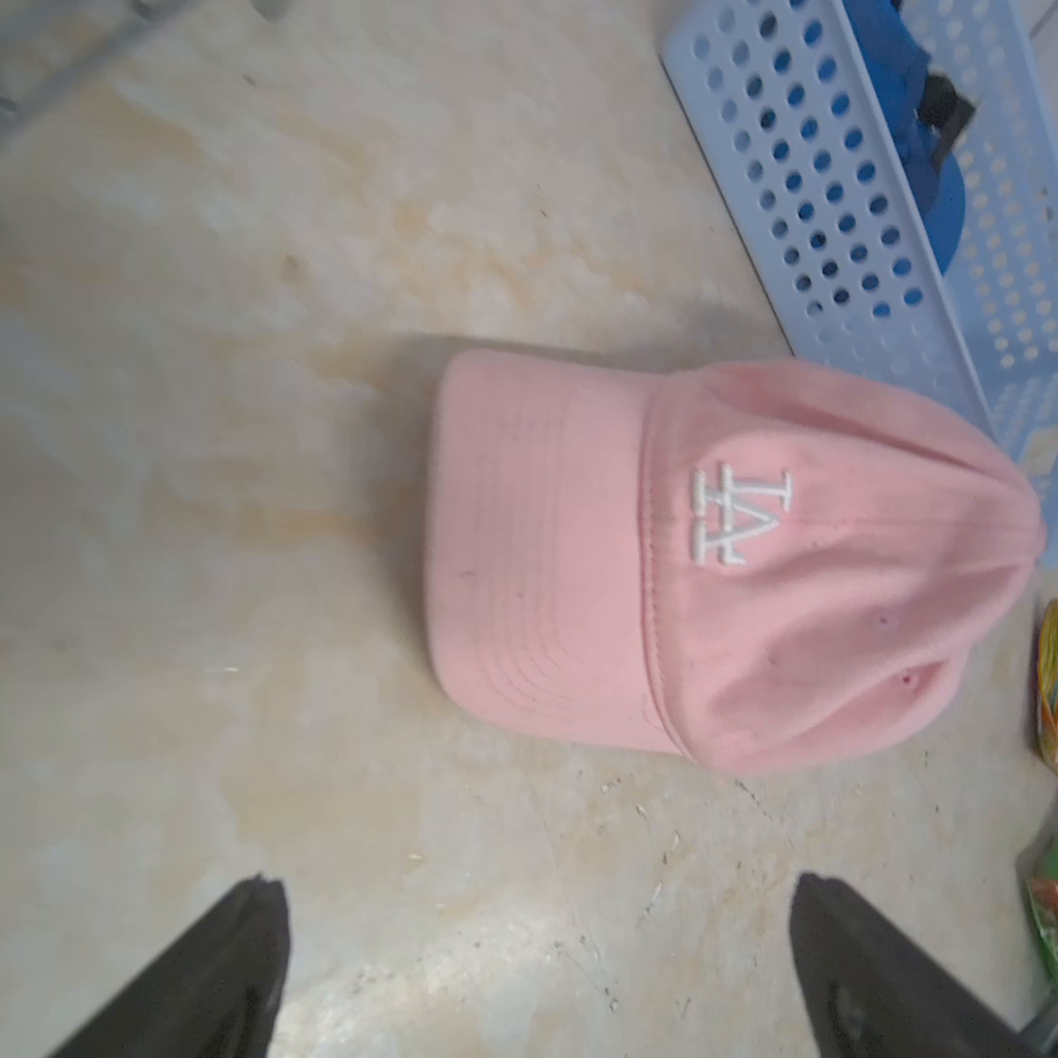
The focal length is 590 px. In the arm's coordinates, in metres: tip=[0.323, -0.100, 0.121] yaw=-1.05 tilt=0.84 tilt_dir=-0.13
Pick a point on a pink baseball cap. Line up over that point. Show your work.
Pink baseball cap: at (728, 553)
Where the gripper would land: (334, 787)
Error right in the picture ≈ 0.102 m
Error up in the picture ≈ 0.067 m
Picture right, in the arm's axes = (cos(yaw), sin(yaw)) = (cos(-1.05), sin(-1.05)) = (0.498, -0.867)
Picture up, in the arm's axes = (-sin(yaw), cos(yaw)) = (0.867, 0.498)
Move = error right × picture right + error up × picture up = 0.102 × (0.498, -0.867) + 0.067 × (0.867, 0.498) = (0.109, -0.055) m
New position = tip + move = (0.323, -0.100) + (0.109, -0.055) = (0.432, -0.155) m
Length of the move = √(0.109² + (-0.055)²) = 0.122 m
Lined up before the move (within 0.02 m)? 0.122 ≥ 0.02, so no
